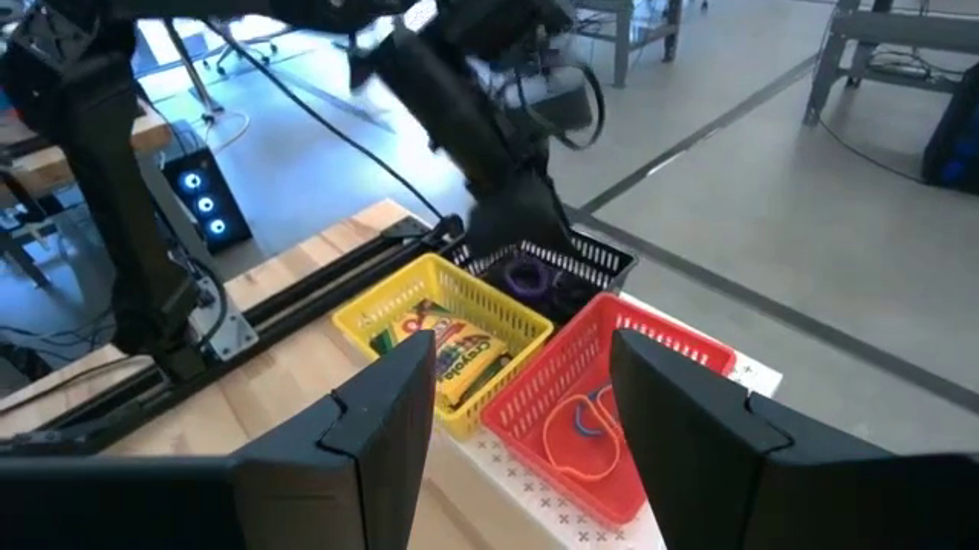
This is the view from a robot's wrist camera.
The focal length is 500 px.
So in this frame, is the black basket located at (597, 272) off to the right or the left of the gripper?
right
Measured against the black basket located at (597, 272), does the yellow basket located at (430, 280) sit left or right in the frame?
left
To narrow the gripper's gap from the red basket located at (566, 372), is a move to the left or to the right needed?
right
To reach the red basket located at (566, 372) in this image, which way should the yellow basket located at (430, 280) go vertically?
down
